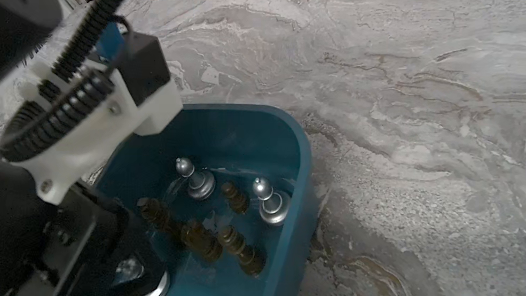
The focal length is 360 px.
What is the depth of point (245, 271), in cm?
24.4
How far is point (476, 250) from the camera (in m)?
0.20
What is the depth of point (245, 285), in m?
0.24
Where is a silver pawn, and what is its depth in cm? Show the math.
Position in the image: (198, 178)
Edges: (187, 158), (206, 197)
Size in pixels = √((206 - 187)² + (197 - 158)²) = 43 px
True size ≈ 3.5 cm
Depth = focal length × true size / size in pixels = 360 × 3.5 / 43 = 29.3 cm
